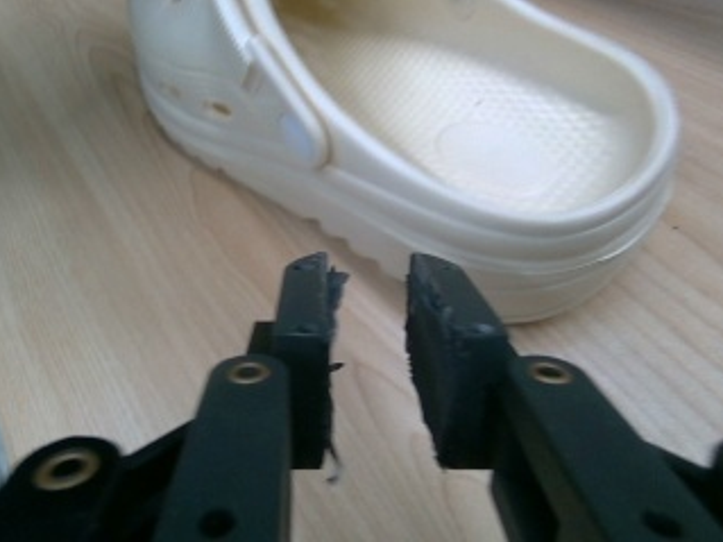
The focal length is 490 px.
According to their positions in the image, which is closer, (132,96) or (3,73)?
(132,96)

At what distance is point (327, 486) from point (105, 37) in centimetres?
30.4

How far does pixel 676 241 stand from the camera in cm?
17.2

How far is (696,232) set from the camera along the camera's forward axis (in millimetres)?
172

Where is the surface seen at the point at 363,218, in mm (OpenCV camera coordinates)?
(0, -17, 163)

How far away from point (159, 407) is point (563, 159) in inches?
6.43

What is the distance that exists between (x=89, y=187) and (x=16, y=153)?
6.8cm

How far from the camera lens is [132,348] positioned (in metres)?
0.192

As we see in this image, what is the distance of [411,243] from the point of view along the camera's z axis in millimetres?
154

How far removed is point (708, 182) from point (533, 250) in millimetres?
91

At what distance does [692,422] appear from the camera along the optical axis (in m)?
0.146

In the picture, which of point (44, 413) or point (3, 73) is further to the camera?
point (3, 73)

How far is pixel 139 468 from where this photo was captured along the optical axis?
0.061 meters

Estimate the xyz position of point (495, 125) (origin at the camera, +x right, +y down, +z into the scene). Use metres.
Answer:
(0.046, -0.051, 0.175)

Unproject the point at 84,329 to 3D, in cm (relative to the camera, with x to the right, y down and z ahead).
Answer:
(-11.7, 2.5, 20.1)

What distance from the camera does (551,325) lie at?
166 millimetres

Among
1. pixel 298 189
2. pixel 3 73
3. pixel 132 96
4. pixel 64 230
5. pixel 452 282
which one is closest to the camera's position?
pixel 452 282

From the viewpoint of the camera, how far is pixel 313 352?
0.075m

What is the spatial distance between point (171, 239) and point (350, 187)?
100 millimetres

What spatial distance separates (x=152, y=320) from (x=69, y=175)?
0.363 ft

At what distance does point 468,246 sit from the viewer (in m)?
0.141

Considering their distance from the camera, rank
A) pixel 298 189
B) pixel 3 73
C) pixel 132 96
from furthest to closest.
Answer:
1. pixel 3 73
2. pixel 132 96
3. pixel 298 189

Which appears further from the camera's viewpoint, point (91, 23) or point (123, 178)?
point (91, 23)
